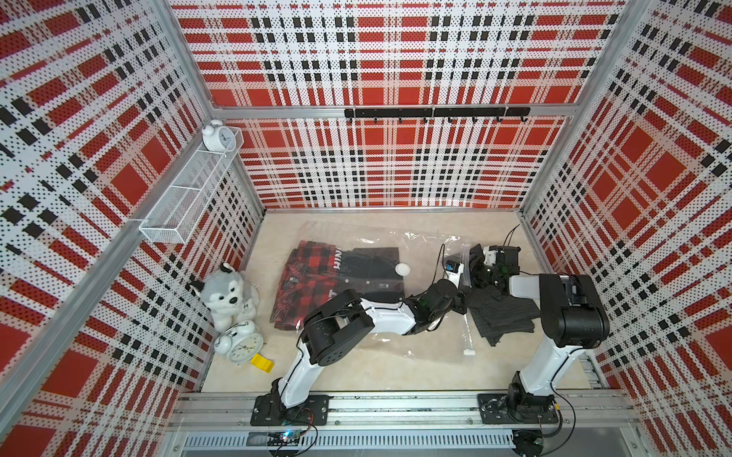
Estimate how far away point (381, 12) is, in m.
0.726
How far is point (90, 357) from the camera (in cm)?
54.7
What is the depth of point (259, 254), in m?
1.109
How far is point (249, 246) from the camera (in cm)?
117.6
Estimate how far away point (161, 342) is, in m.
0.715
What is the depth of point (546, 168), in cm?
108.3
